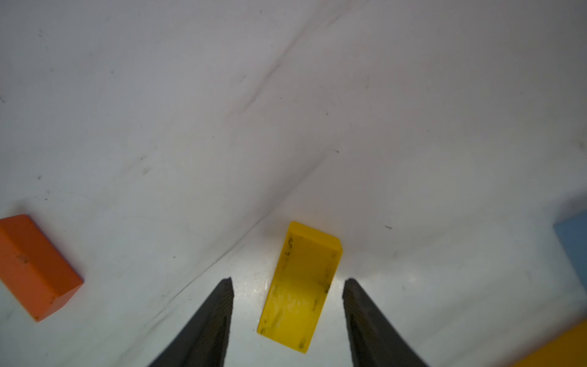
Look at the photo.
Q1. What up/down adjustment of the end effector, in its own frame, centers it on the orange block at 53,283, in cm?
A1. 2.3 cm down

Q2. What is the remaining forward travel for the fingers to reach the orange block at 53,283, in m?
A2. approximately 0.020 m

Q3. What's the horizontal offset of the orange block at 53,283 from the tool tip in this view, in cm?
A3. 14.2 cm to the left

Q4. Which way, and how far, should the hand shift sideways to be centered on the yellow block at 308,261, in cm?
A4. 1.1 cm to the right

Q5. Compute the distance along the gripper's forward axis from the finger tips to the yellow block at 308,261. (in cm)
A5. approximately 1.3 cm

